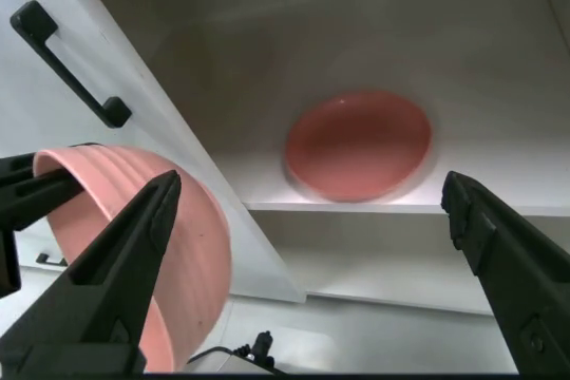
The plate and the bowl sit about 29 centimeters from each other.
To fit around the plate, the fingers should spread 17 centimeters.
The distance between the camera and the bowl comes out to 16 centimeters.
